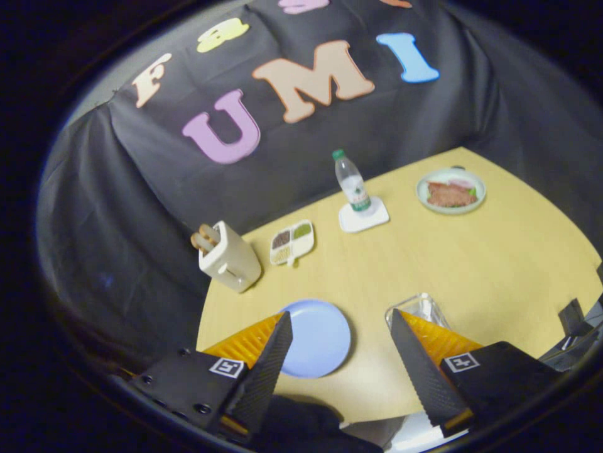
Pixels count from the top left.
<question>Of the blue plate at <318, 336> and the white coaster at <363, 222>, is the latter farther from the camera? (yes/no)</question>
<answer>yes</answer>
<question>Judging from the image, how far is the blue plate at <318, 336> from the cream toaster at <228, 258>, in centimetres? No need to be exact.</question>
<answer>33 centimetres</answer>
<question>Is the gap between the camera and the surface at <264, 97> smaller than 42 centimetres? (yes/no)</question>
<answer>no</answer>
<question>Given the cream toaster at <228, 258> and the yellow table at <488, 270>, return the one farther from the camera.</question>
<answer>the cream toaster</answer>
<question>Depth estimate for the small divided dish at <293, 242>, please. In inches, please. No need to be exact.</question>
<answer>25 inches</answer>
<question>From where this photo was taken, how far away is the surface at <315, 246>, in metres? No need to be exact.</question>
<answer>0.59 metres</answer>
